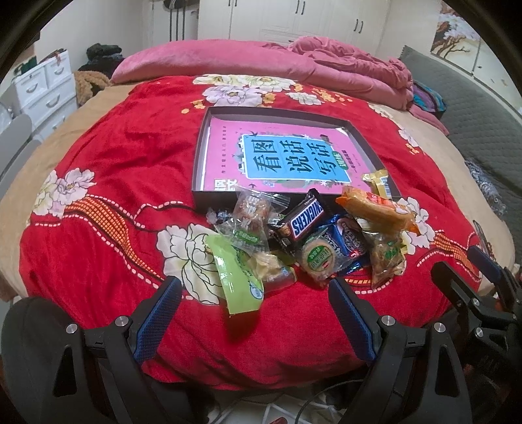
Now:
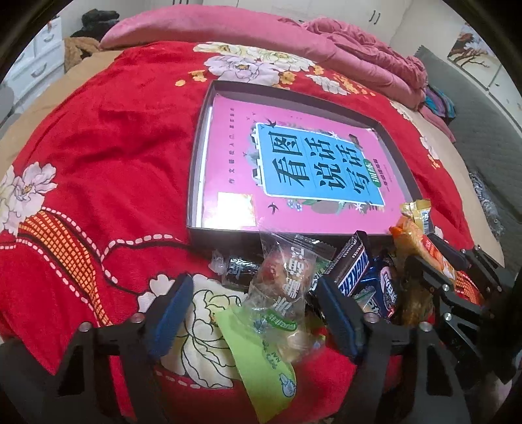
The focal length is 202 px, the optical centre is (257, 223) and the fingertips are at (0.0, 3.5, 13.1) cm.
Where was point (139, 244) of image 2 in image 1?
[160, 208]
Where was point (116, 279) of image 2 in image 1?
[144, 225]
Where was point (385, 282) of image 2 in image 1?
[343, 228]
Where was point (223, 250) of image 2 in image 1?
[215, 208]
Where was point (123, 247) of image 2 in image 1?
[150, 208]
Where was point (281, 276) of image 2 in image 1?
[245, 207]
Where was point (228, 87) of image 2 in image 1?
[221, 111]
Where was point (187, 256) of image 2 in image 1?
[191, 213]
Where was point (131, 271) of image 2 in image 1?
[155, 221]
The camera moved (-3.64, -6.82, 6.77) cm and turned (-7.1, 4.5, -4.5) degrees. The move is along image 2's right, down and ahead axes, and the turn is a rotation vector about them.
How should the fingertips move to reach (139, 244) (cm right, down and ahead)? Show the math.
In image 1: (160, 208)
Lens distortion: too large to triangulate
Depth ≈ 13.0 cm
Right of the camera ≈ -8.7 cm
Down from the camera ≈ 1.5 cm
Offset = (right, down, depth) - fingertips = (-8.7, 1.5, 13.0) - (0.0, 3.5, 13.1) = (-8.7, -2.0, -0.1) cm
Between the fingers? no
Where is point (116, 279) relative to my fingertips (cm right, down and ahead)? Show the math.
In image 1: (144, 225)
Lens distortion: too large to triangulate
Depth ≈ 11.2 cm
Right of the camera ≈ -9.8 cm
Down from the camera ≈ 3.9 cm
Offset = (right, down, depth) - fingertips = (-9.8, 3.9, 11.2) - (0.0, 3.5, 13.1) = (-9.8, 0.4, -1.9) cm
Between the fingers? no
